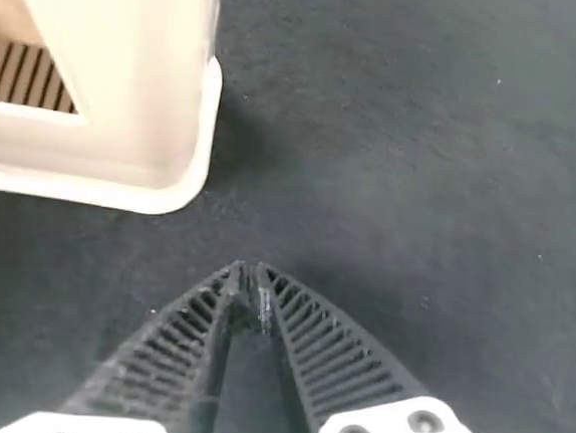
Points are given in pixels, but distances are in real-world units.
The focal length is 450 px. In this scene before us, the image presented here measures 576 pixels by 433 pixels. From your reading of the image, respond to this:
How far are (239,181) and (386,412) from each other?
95mm

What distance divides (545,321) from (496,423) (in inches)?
1.60

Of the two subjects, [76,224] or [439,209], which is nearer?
[76,224]

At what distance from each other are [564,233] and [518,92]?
61mm

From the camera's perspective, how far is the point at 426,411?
79 mm

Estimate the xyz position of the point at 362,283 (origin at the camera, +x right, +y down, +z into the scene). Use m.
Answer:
(0.025, 0.023, 0.153)

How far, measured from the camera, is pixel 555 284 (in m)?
0.168

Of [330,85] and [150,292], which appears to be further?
[330,85]

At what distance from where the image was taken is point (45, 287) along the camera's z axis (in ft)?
0.439

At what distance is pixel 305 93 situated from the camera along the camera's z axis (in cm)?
17.0

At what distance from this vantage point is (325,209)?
0.158 meters

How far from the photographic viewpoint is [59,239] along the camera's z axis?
0.454 feet

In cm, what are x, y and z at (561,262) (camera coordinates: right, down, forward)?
(10.2, 1.7, 17.1)

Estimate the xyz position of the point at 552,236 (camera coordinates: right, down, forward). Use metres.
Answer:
(0.100, 0.008, 0.174)

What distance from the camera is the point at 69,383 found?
12.9 centimetres

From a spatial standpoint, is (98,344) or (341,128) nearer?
(98,344)

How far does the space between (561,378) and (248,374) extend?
0.109 metres

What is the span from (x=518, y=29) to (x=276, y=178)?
0.133 meters

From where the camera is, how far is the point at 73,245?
139 mm

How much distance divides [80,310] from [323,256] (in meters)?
0.077

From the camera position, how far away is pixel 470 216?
0.169m
